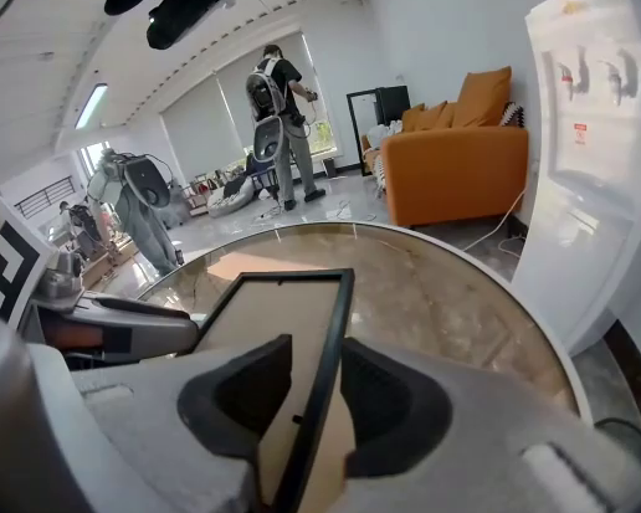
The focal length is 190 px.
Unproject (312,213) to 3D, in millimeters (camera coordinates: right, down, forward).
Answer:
(-76, -419, 1769)

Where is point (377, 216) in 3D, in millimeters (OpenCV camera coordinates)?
(418, -290, 1333)

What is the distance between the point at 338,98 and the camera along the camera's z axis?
7.808 feet

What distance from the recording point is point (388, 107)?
181.0cm

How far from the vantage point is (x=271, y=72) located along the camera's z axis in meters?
1.22

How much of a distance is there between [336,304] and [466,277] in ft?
0.48

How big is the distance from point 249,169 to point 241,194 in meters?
0.73

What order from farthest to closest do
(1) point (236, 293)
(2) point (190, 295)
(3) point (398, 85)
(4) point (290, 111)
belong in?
1. (3) point (398, 85)
2. (4) point (290, 111)
3. (2) point (190, 295)
4. (1) point (236, 293)

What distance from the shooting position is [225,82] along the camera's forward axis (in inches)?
95.38

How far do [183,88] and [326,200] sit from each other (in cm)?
393.5

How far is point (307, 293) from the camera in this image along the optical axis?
0.620 feet

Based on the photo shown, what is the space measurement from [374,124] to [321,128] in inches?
49.48

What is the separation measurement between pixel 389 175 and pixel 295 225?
0.55 meters

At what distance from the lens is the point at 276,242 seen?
372mm

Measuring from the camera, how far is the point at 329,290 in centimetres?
18.3

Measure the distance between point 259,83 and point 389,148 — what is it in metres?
1.53

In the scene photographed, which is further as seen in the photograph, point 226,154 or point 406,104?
point 226,154

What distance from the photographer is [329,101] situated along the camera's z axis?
2432 mm

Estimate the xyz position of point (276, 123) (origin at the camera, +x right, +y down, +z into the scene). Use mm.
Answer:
(-381, -1160, 1386)

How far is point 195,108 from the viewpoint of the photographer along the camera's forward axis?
2724 millimetres

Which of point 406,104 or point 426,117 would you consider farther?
point 406,104

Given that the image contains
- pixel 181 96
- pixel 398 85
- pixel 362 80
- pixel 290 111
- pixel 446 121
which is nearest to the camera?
pixel 446 121

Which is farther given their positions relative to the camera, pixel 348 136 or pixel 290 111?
pixel 348 136
